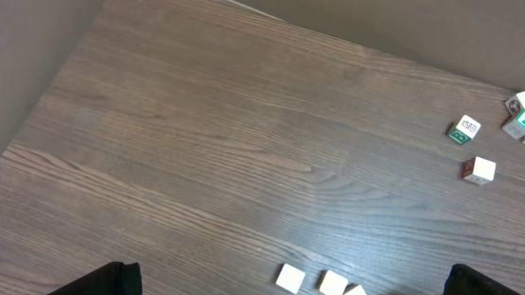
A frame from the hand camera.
**Measure the width of the acorn-marked cube seen at (463, 131) from the image. Give it in centimetres.**
~3.6 cm

**Which one is more in the foreground, the plain pale cube seen at (292, 275) or the acorn-marked cube seen at (463, 131)?**
The plain pale cube

**Could you tell me the width of the plain pale cube seen at (292, 275)? Give it in centimetres.**
~3.1 cm

